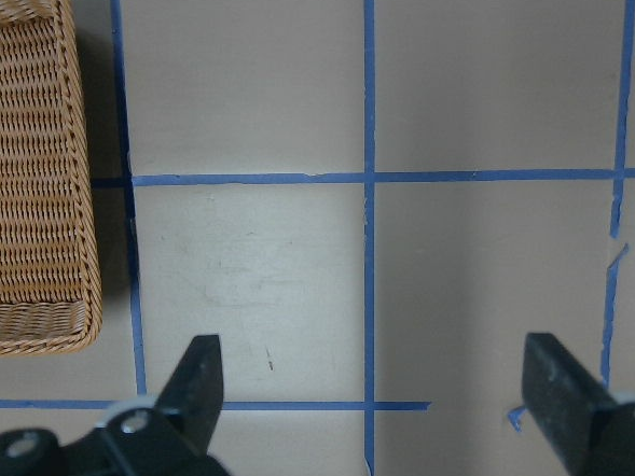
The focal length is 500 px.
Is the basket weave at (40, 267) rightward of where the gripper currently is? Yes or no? No.
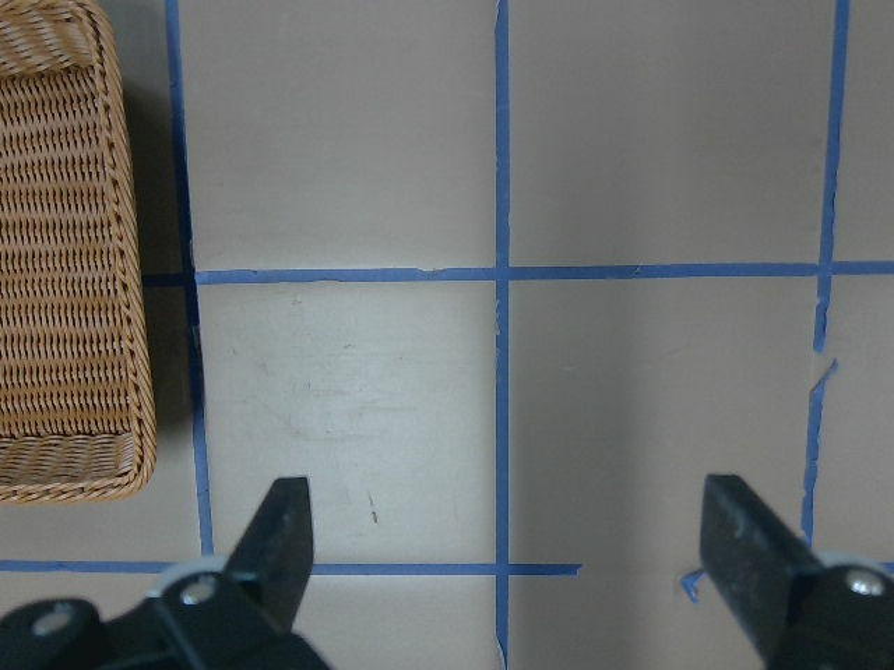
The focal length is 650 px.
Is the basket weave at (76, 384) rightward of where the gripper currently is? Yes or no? No.
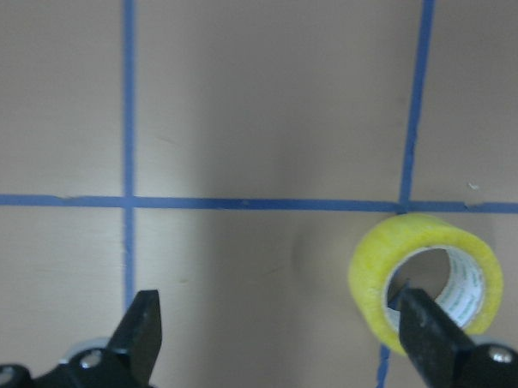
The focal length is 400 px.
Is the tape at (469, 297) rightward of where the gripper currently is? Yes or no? Yes.
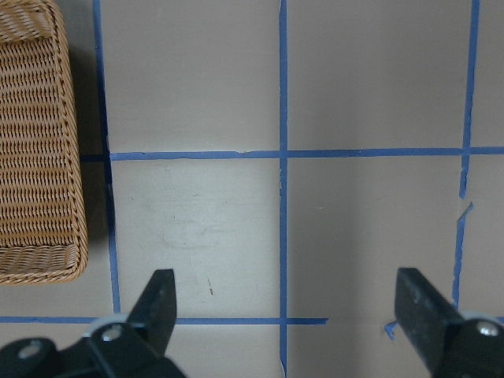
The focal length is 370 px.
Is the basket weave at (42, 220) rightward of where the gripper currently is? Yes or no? No.
